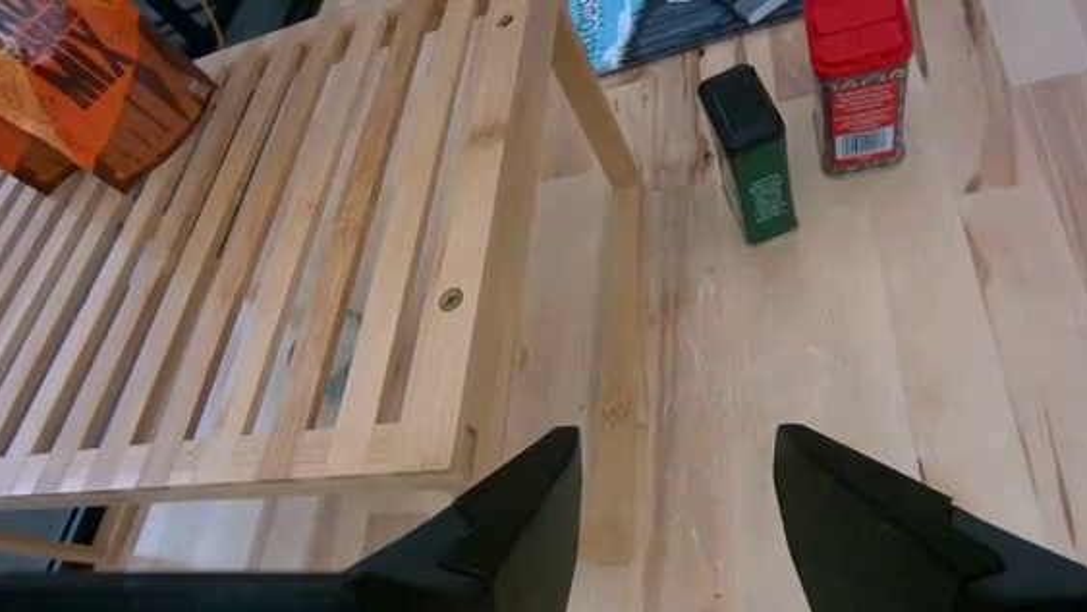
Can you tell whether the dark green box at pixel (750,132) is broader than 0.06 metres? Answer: no
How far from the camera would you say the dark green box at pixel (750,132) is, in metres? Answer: 0.317 metres
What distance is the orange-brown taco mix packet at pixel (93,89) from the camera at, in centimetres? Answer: 28.9 centimetres
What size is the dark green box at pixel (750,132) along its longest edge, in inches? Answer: 4.0 inches
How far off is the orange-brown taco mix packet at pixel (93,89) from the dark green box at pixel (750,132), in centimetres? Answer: 31.4 centimetres
